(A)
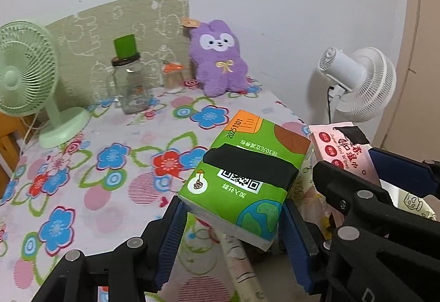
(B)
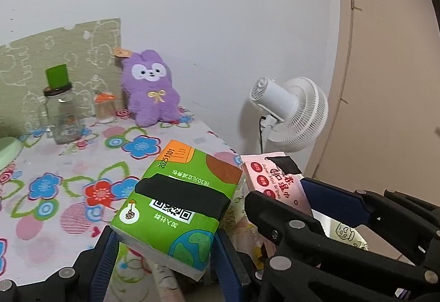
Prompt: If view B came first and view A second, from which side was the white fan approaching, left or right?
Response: left

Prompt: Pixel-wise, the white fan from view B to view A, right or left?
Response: right

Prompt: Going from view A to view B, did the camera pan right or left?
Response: right

